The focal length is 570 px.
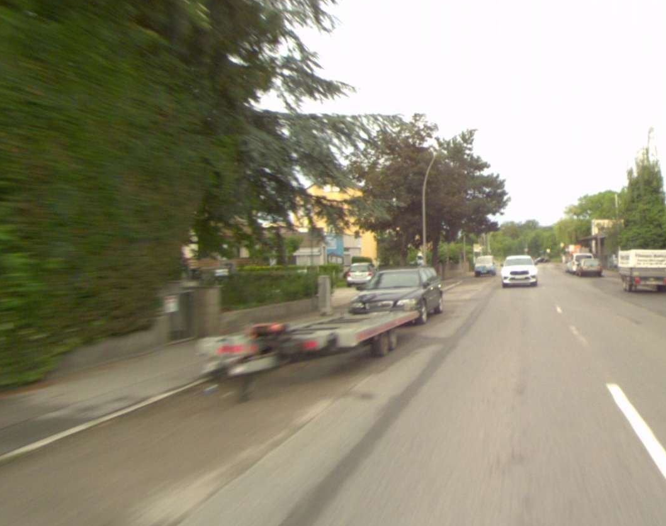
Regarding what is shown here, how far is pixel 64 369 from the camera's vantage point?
9765 millimetres

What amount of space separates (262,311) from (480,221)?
35.6 meters

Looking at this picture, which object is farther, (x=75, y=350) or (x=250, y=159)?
(x=250, y=159)

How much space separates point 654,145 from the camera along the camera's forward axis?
121 ft

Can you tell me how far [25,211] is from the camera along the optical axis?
8647mm

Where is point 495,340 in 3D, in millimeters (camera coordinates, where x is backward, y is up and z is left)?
(-11121, -1564, -3271)

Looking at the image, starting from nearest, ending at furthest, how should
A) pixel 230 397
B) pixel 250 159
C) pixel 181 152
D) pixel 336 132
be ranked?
pixel 230 397 → pixel 181 152 → pixel 250 159 → pixel 336 132

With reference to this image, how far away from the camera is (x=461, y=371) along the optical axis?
27.4ft

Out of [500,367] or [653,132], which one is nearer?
[500,367]

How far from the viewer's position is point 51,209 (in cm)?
887

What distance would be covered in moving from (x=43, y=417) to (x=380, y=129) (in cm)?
940

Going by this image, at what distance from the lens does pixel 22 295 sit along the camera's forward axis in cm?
864

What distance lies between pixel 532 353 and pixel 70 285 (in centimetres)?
675

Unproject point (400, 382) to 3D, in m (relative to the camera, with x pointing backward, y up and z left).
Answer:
(-8.03, -1.65, -1.00)

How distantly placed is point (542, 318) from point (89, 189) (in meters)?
10.2

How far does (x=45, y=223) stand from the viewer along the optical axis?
28.9 feet

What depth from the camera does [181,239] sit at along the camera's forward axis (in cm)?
1157

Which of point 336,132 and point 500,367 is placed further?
point 336,132

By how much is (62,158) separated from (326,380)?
4435 millimetres

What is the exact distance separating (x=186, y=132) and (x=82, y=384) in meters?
4.30

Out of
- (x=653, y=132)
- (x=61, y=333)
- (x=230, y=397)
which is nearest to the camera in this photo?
(x=230, y=397)

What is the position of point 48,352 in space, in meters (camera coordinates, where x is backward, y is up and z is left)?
(-9.32, -1.20, 3.47)

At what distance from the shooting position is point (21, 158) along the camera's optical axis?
8517mm
